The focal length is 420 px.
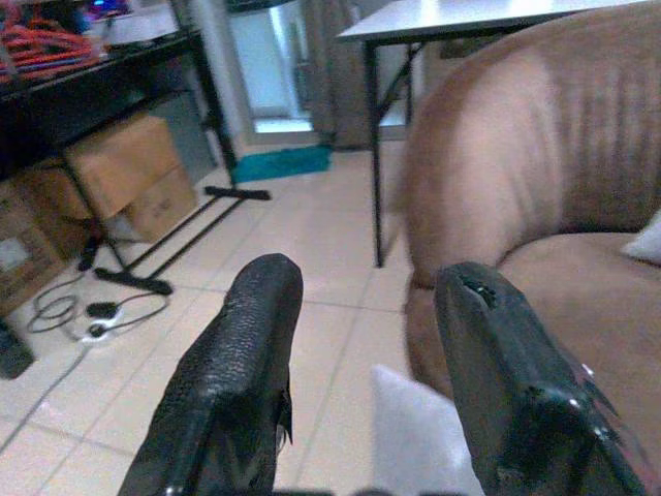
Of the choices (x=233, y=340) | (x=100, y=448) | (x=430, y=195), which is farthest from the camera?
(x=100, y=448)

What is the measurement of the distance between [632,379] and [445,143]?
0.389 m

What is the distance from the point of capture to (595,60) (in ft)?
2.264

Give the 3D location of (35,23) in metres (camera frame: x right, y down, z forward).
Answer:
(-0.780, -0.578, 1.080)

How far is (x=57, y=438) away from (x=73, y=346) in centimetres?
31.3

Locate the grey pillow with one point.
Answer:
(418, 439)

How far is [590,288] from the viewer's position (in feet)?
2.095

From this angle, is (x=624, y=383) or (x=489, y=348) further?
(x=624, y=383)

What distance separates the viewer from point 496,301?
0.075 meters

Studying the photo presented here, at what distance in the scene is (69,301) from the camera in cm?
142.0

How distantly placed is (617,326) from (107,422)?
109.0 centimetres

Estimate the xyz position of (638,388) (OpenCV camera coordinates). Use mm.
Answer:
(353, 165, 496)

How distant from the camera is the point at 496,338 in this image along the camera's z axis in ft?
0.226

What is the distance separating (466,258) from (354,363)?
50.2cm

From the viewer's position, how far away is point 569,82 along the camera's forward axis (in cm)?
69.6

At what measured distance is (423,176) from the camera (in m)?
0.631

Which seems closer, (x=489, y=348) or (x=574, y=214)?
(x=489, y=348)

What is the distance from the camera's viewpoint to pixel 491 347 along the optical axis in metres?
0.070
